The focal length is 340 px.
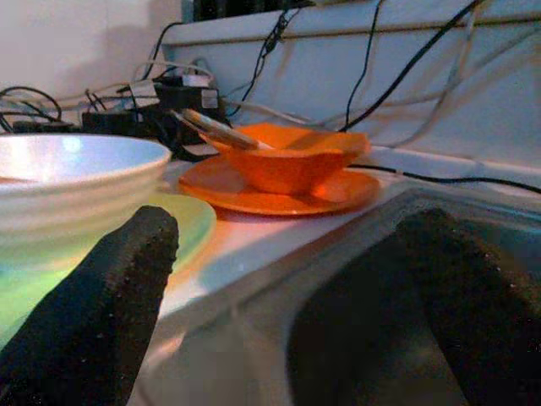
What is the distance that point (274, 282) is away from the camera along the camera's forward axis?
0.214 metres

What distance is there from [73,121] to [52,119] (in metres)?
0.092

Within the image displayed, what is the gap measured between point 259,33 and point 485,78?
0.368 m

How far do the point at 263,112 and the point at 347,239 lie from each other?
41.2 centimetres

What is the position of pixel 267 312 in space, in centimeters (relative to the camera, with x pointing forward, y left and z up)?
(18.7, 0.2, -6.3)

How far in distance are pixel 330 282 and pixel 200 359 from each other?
0.112 m

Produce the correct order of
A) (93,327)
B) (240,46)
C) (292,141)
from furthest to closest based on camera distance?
(240,46), (292,141), (93,327)

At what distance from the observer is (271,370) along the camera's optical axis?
0.149 m

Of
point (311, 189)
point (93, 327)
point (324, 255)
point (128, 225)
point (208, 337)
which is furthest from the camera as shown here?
point (311, 189)

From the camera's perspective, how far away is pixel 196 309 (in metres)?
0.181

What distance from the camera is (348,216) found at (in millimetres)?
333

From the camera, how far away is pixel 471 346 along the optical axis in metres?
0.071

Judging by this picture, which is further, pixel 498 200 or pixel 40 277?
pixel 498 200

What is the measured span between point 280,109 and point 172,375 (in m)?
0.538

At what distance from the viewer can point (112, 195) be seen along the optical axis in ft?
0.577

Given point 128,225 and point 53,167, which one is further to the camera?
point 53,167

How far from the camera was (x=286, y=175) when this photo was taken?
345 millimetres

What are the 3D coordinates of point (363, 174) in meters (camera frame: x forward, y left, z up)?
(0.405, -0.109, 0.027)

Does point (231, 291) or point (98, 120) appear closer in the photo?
point (231, 291)

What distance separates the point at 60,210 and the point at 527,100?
467 millimetres

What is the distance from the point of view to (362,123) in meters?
0.528

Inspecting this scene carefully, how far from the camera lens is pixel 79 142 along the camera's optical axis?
0.272 meters

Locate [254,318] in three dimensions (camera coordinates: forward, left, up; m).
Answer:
(0.180, 0.009, -0.064)
